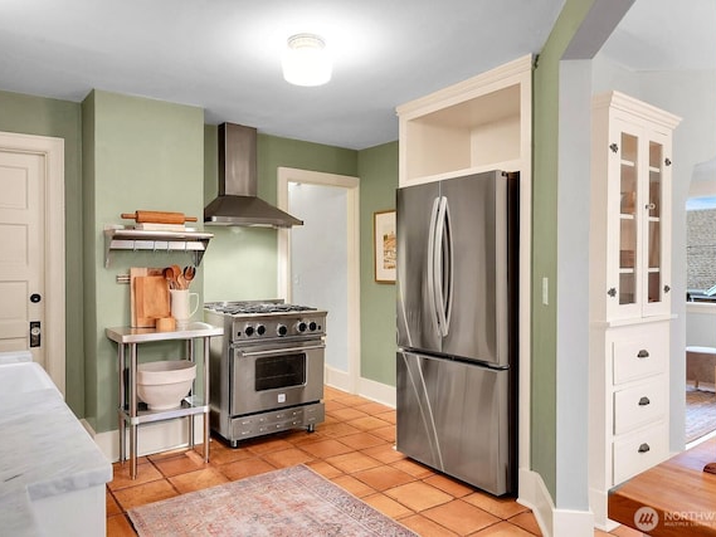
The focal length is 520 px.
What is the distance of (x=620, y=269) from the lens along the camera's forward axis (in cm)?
274

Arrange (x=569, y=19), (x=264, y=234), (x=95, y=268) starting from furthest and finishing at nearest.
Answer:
1. (x=264, y=234)
2. (x=95, y=268)
3. (x=569, y=19)

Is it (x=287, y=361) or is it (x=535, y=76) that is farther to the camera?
(x=287, y=361)

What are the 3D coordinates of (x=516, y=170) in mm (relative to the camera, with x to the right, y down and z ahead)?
(877, -544, 2917)

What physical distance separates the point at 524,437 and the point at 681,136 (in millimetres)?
2046

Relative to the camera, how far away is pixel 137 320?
3.41 m

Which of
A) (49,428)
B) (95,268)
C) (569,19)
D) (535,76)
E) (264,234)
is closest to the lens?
(49,428)

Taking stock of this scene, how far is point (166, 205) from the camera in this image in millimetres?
3552

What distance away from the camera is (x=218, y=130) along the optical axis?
13.7ft

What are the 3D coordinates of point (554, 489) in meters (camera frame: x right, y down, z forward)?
(0.90, 1.02, 2.42)

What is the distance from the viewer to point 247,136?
4.21 m

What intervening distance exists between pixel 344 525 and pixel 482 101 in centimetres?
255

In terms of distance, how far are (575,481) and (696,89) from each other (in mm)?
2487

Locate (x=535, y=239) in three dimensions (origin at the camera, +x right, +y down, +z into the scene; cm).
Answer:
(94, -15, 279)

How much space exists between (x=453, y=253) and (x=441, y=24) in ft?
4.01

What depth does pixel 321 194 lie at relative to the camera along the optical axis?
5700 millimetres

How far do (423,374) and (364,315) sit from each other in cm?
184

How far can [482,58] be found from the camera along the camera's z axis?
284 cm

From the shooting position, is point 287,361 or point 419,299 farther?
point 287,361

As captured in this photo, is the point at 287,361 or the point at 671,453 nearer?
the point at 671,453

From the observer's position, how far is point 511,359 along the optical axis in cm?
288

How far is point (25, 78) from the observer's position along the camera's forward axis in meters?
3.09

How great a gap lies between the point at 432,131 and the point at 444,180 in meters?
0.77
